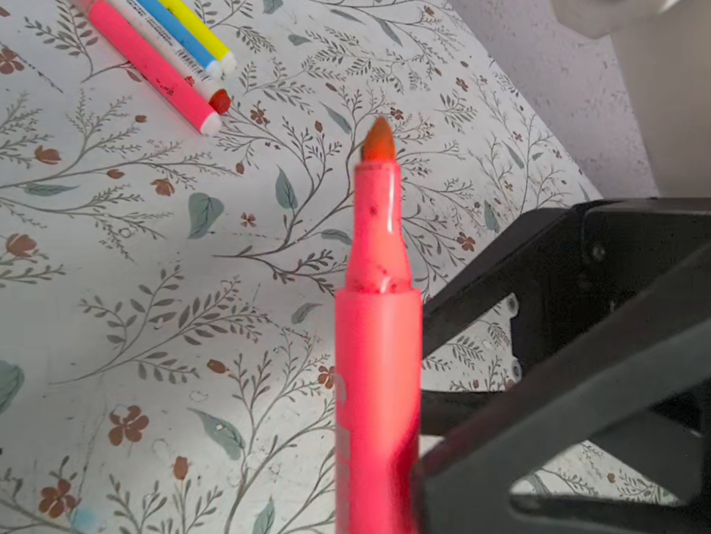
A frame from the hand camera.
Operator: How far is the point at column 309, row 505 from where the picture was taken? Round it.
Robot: 24 centimeters
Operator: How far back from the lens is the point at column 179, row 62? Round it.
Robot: 33 centimeters
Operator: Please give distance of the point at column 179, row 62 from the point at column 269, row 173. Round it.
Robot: 8 centimeters
